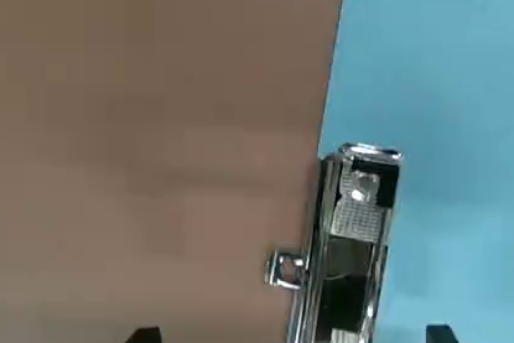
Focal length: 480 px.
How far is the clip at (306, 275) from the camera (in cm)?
17.0
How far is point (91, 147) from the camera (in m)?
0.173
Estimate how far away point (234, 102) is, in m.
0.167
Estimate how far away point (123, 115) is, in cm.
17.1
